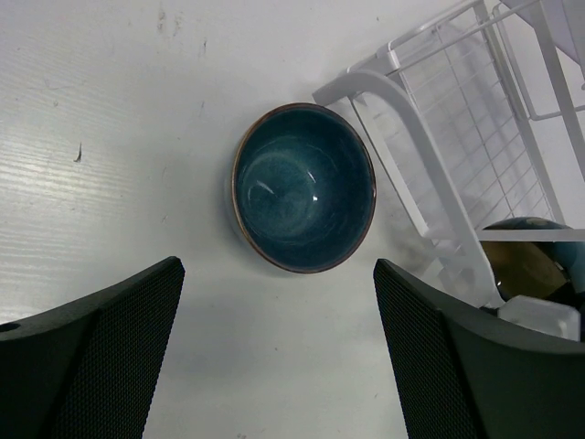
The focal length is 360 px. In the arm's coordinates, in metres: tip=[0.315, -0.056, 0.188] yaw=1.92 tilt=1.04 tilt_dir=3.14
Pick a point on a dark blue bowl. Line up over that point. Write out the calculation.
Dark blue bowl: at (303, 185)
Where the gripper would land: (177, 252)
Error right in the picture ~ 0.120 m
Error up in the picture ~ 0.068 m
Picture right, in the arm's axes = (cos(yaw), sin(yaw)) = (cos(1.92), sin(1.92)) = (-0.342, 0.940)
Picture up, in the arm's axes = (-sin(yaw), cos(yaw)) = (-0.940, -0.342)
Move = error right * picture right + error up * picture up = 0.120 * (-0.342, 0.940) + 0.068 * (-0.940, -0.342) = (-0.105, 0.090) m
Target = tip + move = (0.315, -0.056) + (-0.105, 0.090) = (0.210, 0.034) m
Distance to move = sqrt((-0.105)**2 + 0.090**2) = 0.138 m
Already lined up (within 0.02 m)? 0.138 >= 0.02, so no
